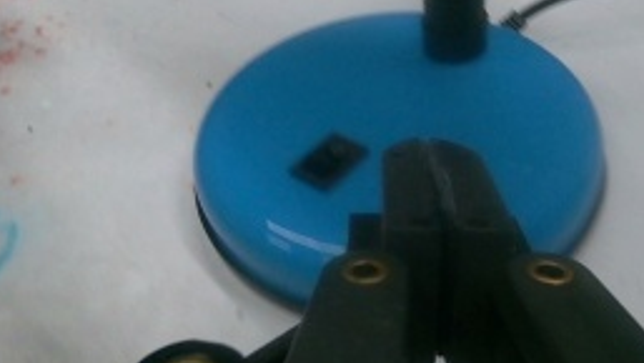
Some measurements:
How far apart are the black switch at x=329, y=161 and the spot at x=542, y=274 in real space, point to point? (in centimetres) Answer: 10.0
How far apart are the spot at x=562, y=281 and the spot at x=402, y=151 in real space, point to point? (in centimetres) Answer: 4.2
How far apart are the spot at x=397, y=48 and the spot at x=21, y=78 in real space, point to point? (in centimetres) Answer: 18.4
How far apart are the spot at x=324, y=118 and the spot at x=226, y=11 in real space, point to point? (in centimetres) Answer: 14.6
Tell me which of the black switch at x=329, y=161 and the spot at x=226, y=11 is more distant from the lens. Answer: spot at x=226, y=11
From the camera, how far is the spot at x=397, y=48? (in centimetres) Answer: 20.5
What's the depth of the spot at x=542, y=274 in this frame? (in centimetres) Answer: 7.1
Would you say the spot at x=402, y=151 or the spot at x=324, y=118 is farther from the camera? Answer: spot at x=324, y=118
